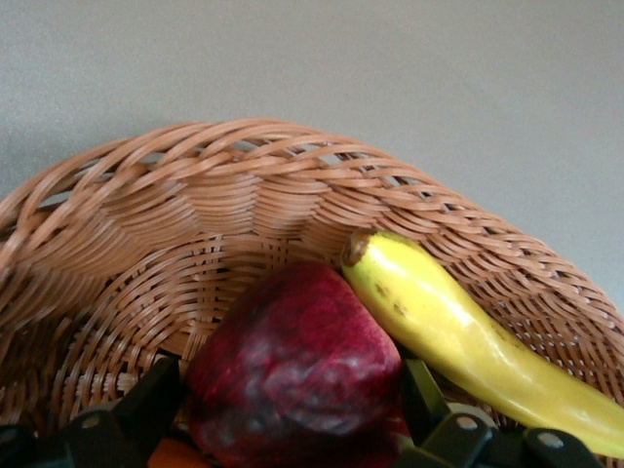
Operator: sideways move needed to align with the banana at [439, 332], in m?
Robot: right by 0.059
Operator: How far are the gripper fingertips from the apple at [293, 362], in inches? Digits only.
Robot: 1.9
